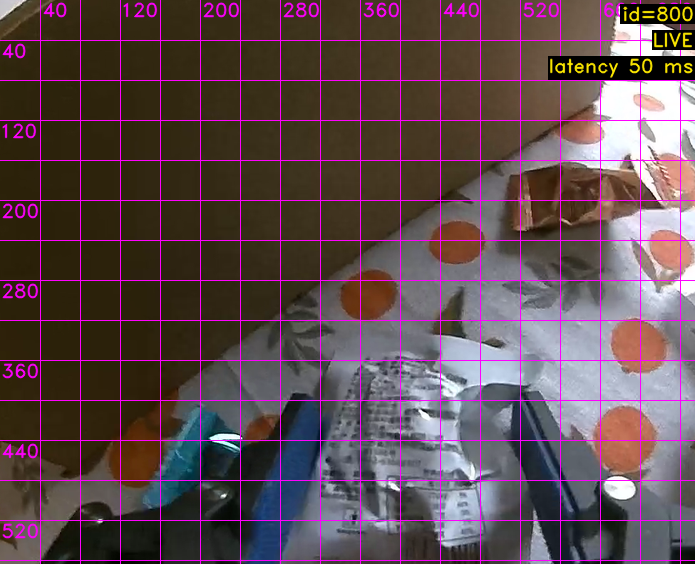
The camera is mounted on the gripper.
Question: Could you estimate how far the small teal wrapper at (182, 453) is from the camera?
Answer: It's about 11.6 centimeters away.

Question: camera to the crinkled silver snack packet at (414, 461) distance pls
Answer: About 9.8 centimeters.

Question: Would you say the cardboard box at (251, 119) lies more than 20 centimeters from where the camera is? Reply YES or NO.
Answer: NO

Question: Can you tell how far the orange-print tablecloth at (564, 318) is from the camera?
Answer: About 13.1 centimeters from the camera.

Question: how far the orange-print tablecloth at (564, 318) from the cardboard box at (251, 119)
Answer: I'd say 11.2 centimeters.

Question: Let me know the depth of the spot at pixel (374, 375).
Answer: About 12.1 centimeters.

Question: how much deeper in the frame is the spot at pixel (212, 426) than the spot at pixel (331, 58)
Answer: It's 2.5 centimeters farther away.

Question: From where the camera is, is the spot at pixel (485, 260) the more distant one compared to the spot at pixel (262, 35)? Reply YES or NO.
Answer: YES

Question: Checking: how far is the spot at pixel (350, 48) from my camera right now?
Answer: Estimated at 9.8 centimeters.

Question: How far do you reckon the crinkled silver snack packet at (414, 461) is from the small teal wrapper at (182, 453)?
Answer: Somewhere around 6.8 centimeters.

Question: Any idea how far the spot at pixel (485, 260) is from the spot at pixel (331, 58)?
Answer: 8.9 centimeters

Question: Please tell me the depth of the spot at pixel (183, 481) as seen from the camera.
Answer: 11.4 centimeters, roughly.

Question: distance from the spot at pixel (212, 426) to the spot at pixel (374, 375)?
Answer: 5.2 centimeters

